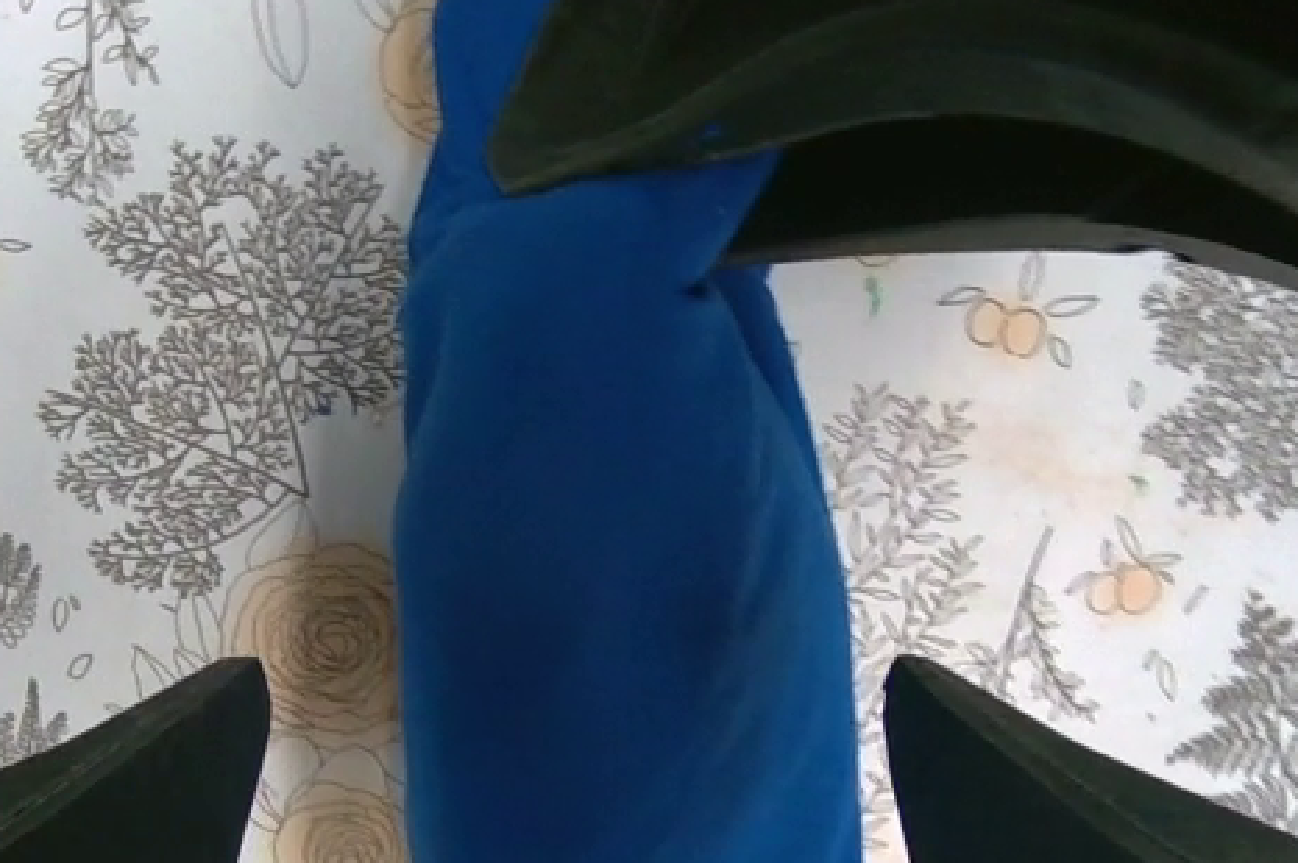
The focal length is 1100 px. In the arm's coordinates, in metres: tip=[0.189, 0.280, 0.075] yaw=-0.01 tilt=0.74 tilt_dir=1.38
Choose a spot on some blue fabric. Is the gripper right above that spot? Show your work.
Blue fabric: at (628, 691)
Going straight down, the gripper lands at: (573, 684)
Gap right in the image: about 0.007 m
Gap up in the image: about -0.001 m
Image right, in the arm's axes = (cos(yaw), sin(yaw)) = (cos(-0.01), sin(-0.01)) = (1.000, -0.010)
Image up, in the arm's axes = (-sin(yaw), cos(yaw)) = (0.010, 1.000)
Move = gap right * image right + gap up * image up = 0.007 * (1.000, -0.010) + (-0.001) * (0.010, 1.000) = (0.007, -0.001) m
Target = tip + move = (0.189, 0.280) + (0.007, -0.001) = (0.196, 0.279) m
Length of the move = sqrt(0.007^2 + (-0.001)^2) = 0.007 m
Lined up (within 0.02 m)? 0.007 < 0.02, so yes
